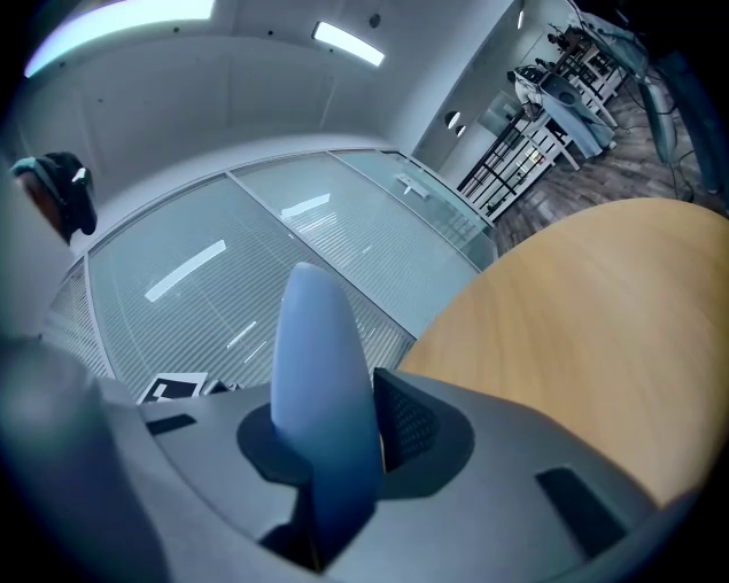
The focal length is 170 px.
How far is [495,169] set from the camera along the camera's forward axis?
245.5 cm

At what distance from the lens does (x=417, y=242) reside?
1302 mm

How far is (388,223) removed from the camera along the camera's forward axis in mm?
1277

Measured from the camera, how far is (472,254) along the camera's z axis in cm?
164.4

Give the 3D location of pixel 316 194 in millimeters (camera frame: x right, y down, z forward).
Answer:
(-347, -698, 1125)

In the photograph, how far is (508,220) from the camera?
2.260 meters

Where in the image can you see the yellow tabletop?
[572,308]

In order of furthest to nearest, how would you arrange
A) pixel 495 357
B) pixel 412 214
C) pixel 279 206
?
pixel 412 214 → pixel 279 206 → pixel 495 357

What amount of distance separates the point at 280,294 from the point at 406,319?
0.640 metres

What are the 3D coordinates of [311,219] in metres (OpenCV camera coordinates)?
(-0.322, -0.437, 0.986)

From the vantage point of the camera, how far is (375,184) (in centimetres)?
154.8

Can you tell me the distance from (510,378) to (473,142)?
327.74 inches

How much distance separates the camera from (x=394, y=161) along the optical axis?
2.218 meters

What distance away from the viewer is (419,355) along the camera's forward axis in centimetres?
64.2

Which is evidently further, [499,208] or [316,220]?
[499,208]

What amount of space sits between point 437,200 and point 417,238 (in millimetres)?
1150

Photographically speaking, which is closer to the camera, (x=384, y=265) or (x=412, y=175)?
(x=384, y=265)

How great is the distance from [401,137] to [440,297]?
11.331ft
